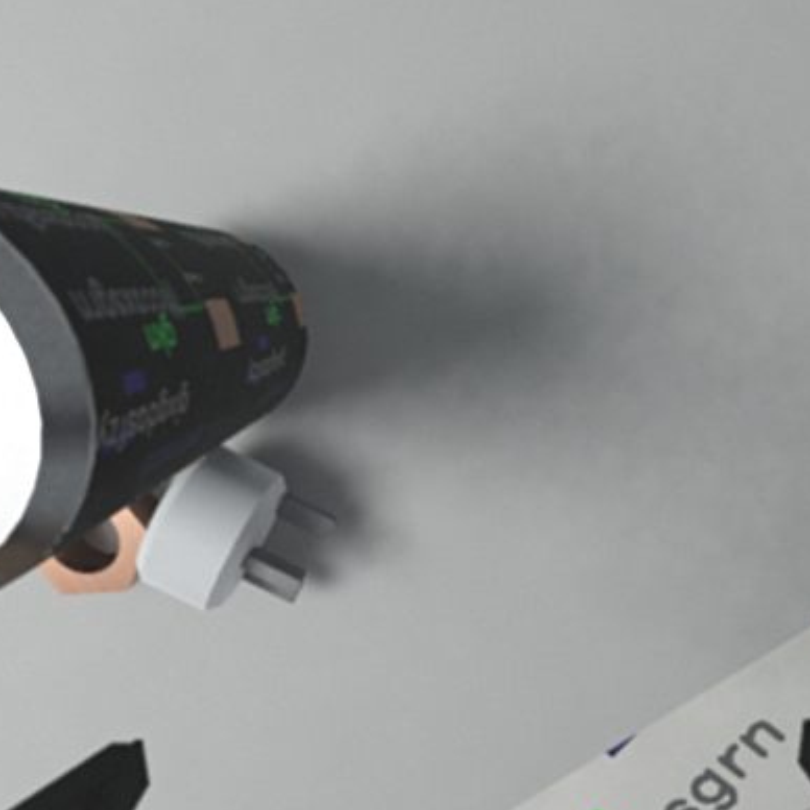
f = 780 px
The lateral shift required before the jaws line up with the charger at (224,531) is 5.9 cm to the left.
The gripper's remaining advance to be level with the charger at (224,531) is 9.5 cm.
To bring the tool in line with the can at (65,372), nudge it left.
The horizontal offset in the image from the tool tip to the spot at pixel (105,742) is 11.6 cm to the left.
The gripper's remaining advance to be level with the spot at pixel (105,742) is 13.6 cm.
